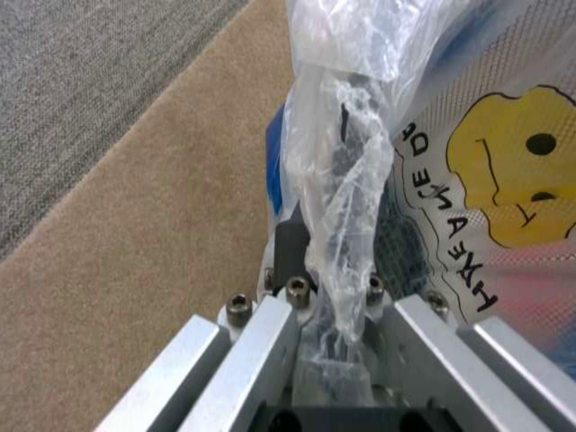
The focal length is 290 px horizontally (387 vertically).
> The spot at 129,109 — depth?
~40.4 cm
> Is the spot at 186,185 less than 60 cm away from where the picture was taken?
yes
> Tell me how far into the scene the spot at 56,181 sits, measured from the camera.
~35.0 cm
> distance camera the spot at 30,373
~28.3 cm
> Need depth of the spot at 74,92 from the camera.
~39.3 cm
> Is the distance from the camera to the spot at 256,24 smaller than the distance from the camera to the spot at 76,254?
no
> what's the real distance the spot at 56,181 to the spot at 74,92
~10.4 cm
